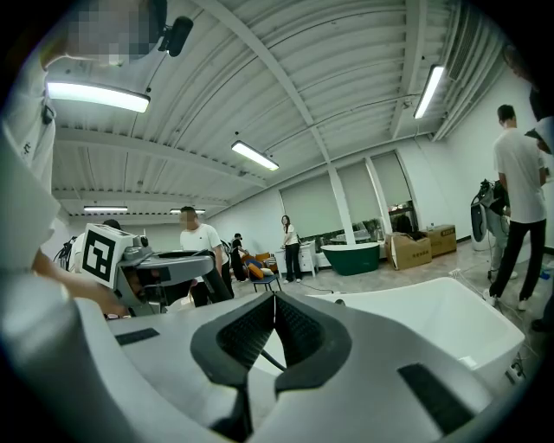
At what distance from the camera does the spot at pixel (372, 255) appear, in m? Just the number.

2.152

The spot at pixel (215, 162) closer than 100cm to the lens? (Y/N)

N

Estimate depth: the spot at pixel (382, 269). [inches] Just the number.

82.1

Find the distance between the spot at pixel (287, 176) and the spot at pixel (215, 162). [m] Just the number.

1.788

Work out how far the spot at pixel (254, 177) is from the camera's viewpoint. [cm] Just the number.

319.2

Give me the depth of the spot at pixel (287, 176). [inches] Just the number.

129.5

